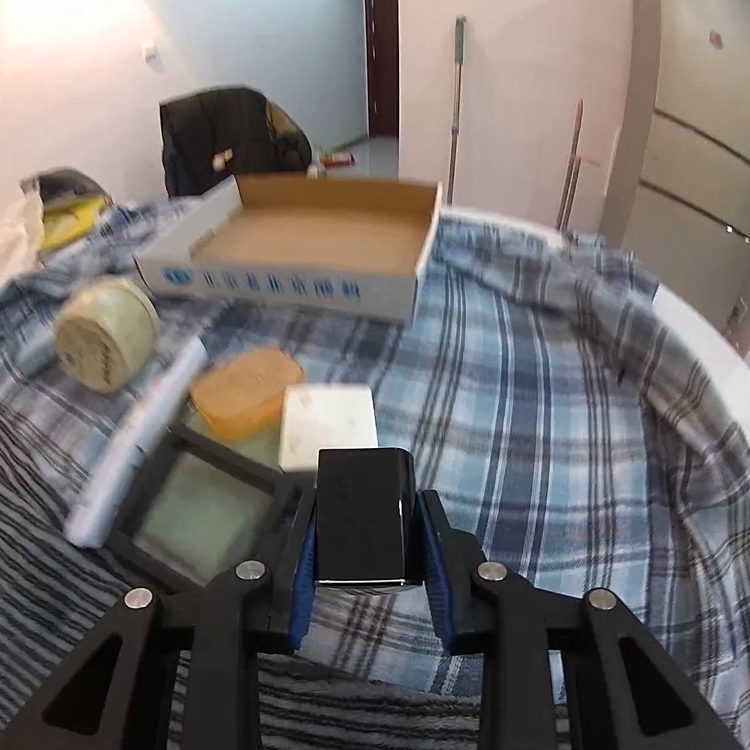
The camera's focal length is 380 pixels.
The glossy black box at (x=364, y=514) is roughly 3.0 centimetres across.
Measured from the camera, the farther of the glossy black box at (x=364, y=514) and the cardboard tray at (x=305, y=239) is the cardboard tray.
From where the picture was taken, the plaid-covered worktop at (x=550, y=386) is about 21.9 centimetres away.
